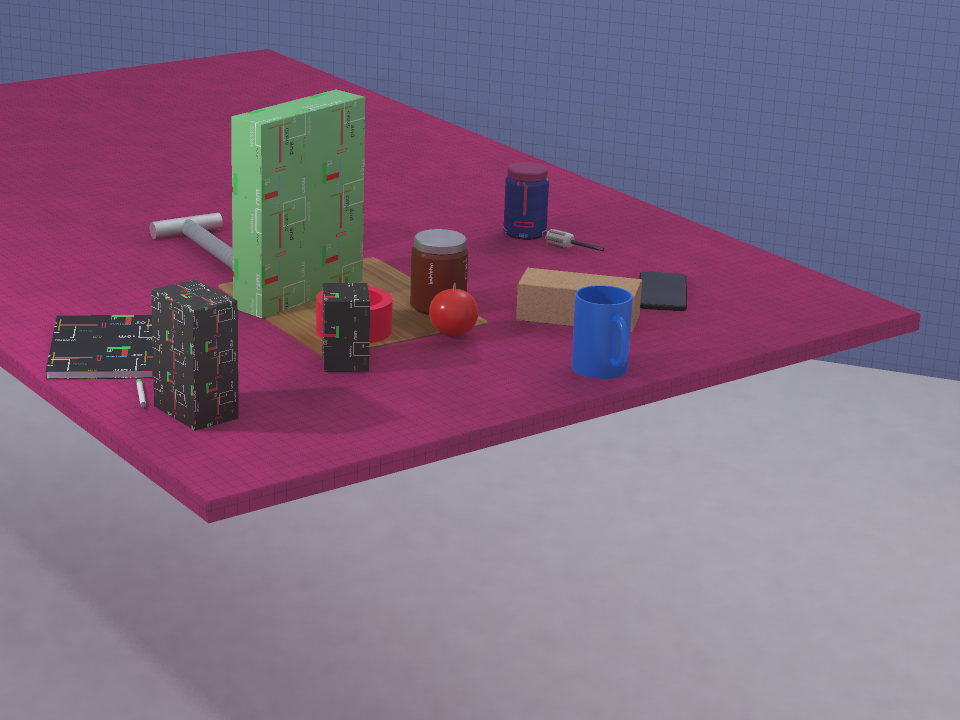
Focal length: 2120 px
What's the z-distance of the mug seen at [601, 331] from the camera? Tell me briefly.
About 9.1 feet.

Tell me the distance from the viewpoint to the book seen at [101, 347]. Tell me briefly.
Looks like 9.2 feet.

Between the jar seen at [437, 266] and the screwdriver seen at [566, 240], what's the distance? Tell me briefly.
Around 1.2 feet.

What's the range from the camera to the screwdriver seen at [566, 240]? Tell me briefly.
That's 10.7 feet.

